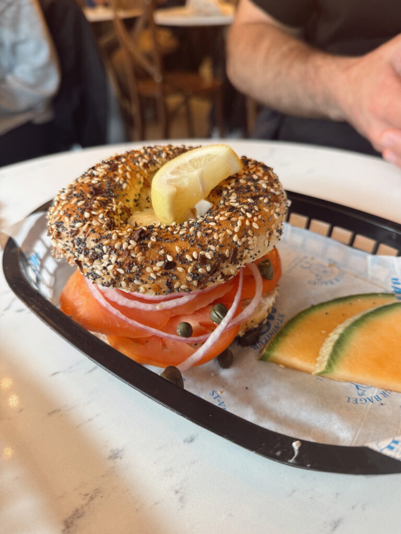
[INFO] distance the bagel sandwich @ column 169, row 259 to the lemon wedge @ column 191, row 180: 4.0 cm
[INFO] width across the bagel sandwich @ column 169, row 259: 11.0 cm
[INFO] width across the lemon wedge @ column 191, row 180: 2.4 cm
[INFO] the bagel top half @ column 160, row 243 size along longest axis: 10.9 cm
[INFO] depth to the lemon wedge @ column 191, row 180: 27.5 cm
